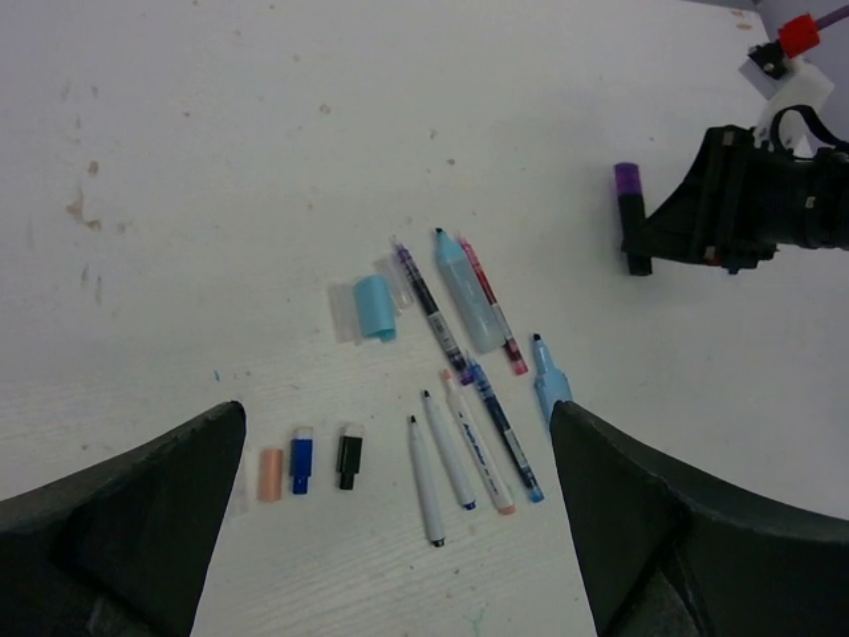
Report the distance the small light-blue marker at (552,388) lies ahead of the fingertips along the gripper's heading.
(1) 154 centimeters
(2) 71 centimeters
(3) 15 centimeters
(4) 32 centimeters
Answer:
3
Which is closer to the hand's fingertips, the stubby purple pen cap at (626,171) or the light-blue cap at (376,308)?
(1) the light-blue cap
(2) the stubby purple pen cap
Answer:
1
For the small light-blue marker at (552,388), what's the left/right correction for the gripper?
(1) left 10 centimeters
(2) right 10 centimeters
Answer:
2
